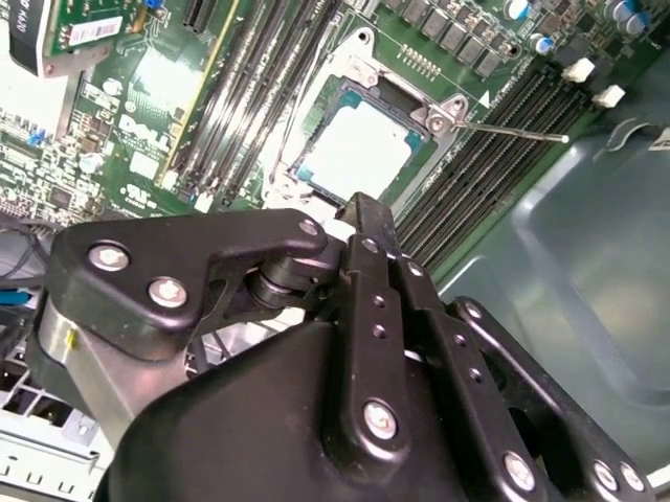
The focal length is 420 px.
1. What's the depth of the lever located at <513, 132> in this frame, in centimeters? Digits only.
16.2
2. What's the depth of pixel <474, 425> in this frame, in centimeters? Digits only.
7.3
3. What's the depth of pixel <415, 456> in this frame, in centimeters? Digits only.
7.0
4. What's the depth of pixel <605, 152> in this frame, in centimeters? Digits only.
19.9
